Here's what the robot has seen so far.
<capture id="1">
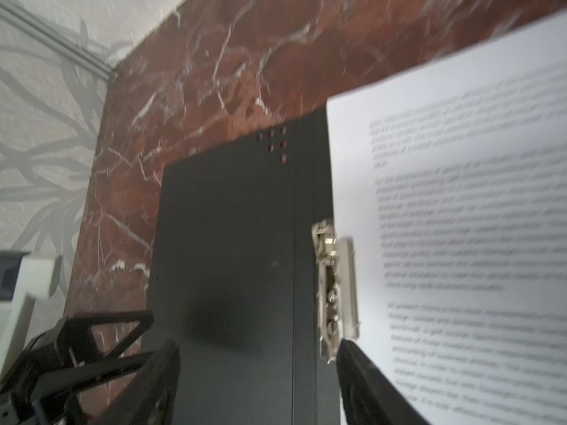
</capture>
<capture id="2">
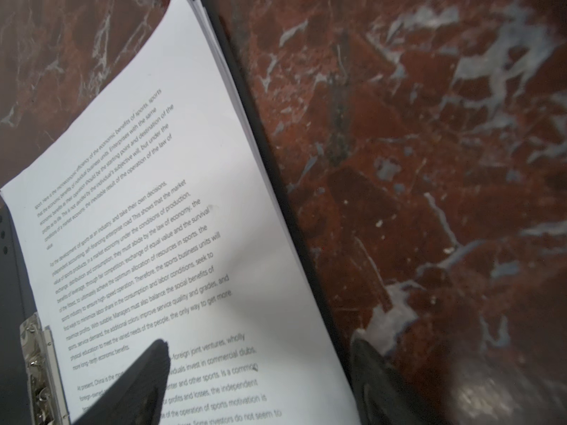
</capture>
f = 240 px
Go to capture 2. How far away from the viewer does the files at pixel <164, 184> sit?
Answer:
Its depth is about 129 mm.
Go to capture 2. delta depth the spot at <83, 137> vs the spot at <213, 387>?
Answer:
Depth difference is 41 mm.
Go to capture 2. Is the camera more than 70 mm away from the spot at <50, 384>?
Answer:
Yep.
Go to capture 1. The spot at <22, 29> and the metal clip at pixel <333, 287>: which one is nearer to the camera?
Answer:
Going with the metal clip at pixel <333, 287>.
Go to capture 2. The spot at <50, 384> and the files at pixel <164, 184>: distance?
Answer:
179 mm or so.
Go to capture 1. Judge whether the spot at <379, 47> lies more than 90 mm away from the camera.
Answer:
Yep.
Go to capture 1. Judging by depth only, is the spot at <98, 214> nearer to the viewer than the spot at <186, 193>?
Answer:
Nope.
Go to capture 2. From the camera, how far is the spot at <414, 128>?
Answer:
Somewhere near 96 mm.
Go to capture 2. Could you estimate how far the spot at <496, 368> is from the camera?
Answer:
I'd say 87 mm.
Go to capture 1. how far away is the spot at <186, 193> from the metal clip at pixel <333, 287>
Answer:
It comes to 229 mm.
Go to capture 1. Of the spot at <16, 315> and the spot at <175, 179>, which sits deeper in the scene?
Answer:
The spot at <175, 179> is the more distant one.
